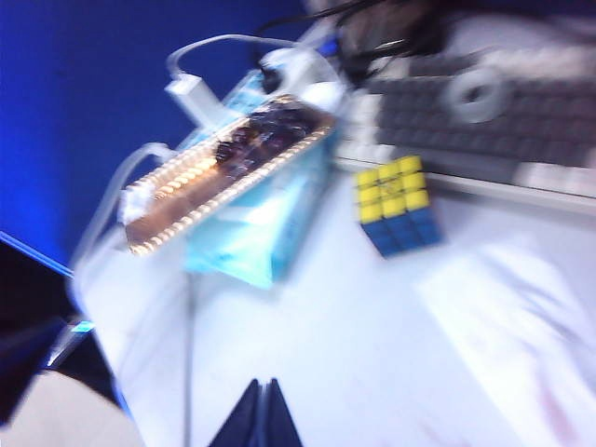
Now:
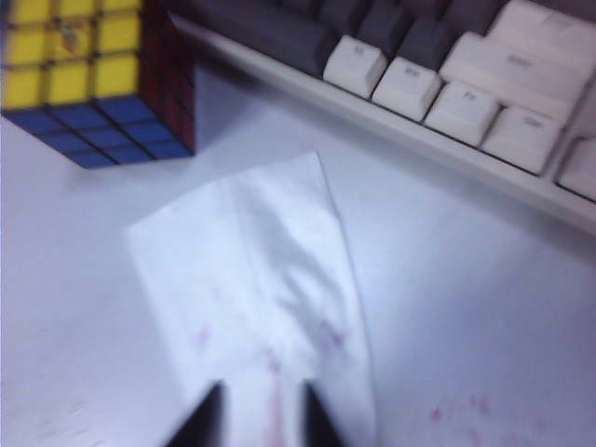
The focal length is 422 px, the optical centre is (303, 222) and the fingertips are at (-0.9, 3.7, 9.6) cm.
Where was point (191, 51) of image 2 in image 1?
[435, 188]
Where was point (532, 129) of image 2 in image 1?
out of view
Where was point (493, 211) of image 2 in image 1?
out of view
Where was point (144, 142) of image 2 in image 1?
[422, 234]
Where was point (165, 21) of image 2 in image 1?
[425, 174]
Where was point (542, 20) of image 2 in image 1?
out of view
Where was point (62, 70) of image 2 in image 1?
[387, 201]
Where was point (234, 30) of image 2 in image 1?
[460, 170]
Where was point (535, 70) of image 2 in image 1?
out of view
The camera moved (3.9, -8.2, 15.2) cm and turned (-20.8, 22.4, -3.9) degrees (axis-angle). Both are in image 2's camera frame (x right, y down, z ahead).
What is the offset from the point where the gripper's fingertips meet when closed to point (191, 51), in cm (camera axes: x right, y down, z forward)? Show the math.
Match in image 1: (435, 188)
Lens distortion: small
Without the rotation = (435, 188) rotated by (20.8, -22.4, 3.9) degrees = (276, 30)
Parallax in x = 276 − 191 = 85 px
Pixels from centre = 276 − 303 = -27 px
Depth = (focal length × move right − pixels from centre × move ahead) ÷ parallax = (422 × 3.9 − (-27) × 15.2) ÷ 85 = (1645.8 − (-410.4)) ÷ 85 = 2056.2 ÷ 85 = 24.2 cm
Right of the camera = (x − centre x) × depth ÷ focal length = (191 − 303) × 24.2 ÷ 422 = -6.4 cm
Down from the camera = (y − centre y) × depth ÷ focal length = (51 − 222) × 24.2 ÷ 422 = -9.8 cm
From the fingertips = (right, down, depth) − fingertips = (-6.4, -9.8, 24.2) − (-0.9, 3.7, 9.6) = (-5.5, -13.5, 14.6) cm
Would the fingertips close on that exact spot? no
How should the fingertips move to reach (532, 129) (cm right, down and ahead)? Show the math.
Match in image 1: out of view, so can't triangulate
Estimated depth ≈ 16.2 cm
Right of the camera = (x − centre x) × depth ÷ focal length = (532 − 303) × 16.2 ÷ 422 = 8.8 cm
Down from the camera = (y − centre y) × depth ÷ focal length = (129 − 222) × 16.2 ÷ 422 = -3.6 cm
From the fingertips = (right, down, depth) − fingertips = (8.8, -3.6, 16.2) − (-0.9, 3.7, 9.6) = (9.7, -7.3, 6.6) cm
Would the fingertips close on that exact spot? no
